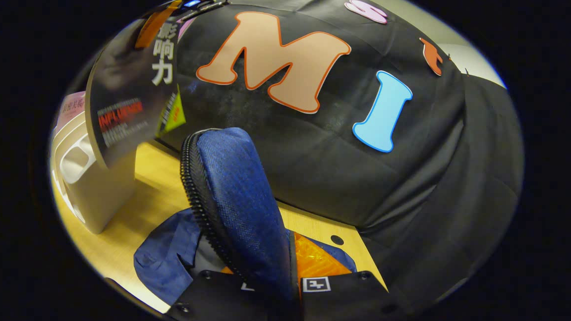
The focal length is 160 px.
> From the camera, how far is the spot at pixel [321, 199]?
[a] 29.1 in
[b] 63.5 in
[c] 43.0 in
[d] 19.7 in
d
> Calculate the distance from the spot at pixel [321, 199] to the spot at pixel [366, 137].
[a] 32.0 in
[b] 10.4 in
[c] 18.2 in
b
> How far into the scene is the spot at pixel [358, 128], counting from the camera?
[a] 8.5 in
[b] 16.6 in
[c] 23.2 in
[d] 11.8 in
b
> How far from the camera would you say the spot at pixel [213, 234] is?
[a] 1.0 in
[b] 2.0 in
b
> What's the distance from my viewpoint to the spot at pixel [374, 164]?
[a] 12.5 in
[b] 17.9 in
b
